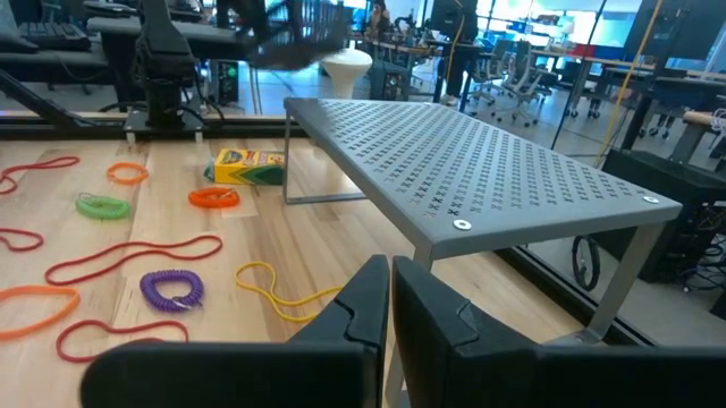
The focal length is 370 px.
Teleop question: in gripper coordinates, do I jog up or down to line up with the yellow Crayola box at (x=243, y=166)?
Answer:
down
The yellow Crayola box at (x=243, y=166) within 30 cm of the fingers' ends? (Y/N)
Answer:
N
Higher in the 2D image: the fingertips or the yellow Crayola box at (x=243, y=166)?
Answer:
the yellow Crayola box at (x=243, y=166)
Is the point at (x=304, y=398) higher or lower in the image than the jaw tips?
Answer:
lower
